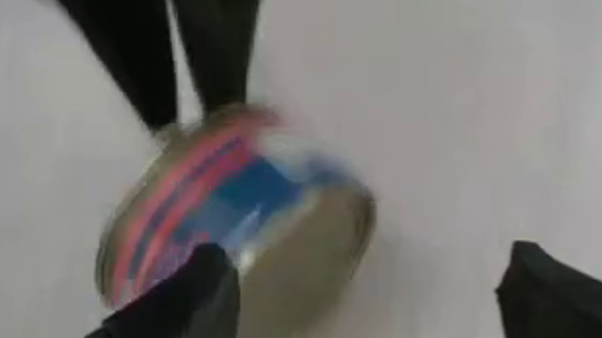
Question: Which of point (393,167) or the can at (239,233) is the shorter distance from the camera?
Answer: The can at (239,233) is nearer the lens.

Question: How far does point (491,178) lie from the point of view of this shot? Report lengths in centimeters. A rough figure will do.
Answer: Somewhere near 26 cm.

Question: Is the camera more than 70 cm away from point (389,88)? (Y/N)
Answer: N

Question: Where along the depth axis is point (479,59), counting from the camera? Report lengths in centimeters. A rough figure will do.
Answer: About 30 cm from the camera.

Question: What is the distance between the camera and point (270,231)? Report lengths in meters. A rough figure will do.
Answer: It's roughly 0.17 m from the lens.

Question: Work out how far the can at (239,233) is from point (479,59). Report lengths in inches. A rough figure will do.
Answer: Roughly 7 in in a straight line.

